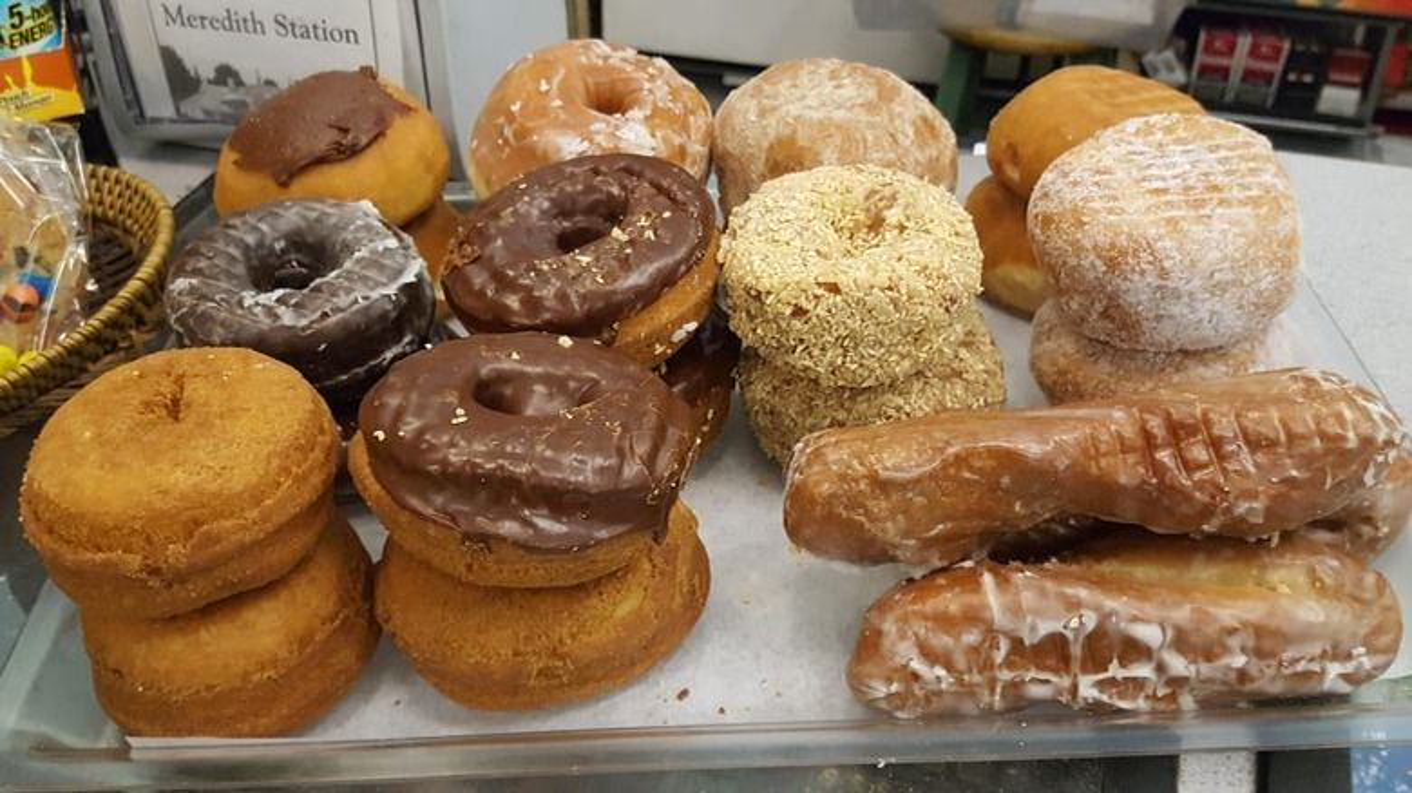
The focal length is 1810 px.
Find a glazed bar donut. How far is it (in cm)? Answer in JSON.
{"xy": [1094, 468], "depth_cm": 47.9}
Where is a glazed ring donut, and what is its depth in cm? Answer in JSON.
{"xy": [520, 457], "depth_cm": 45.9}
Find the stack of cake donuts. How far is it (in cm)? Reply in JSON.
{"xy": [201, 544], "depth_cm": 46.3}
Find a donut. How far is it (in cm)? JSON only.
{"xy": [1130, 627], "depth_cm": 47.7}
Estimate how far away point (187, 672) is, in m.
0.486
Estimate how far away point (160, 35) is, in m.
0.726
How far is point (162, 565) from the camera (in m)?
0.463
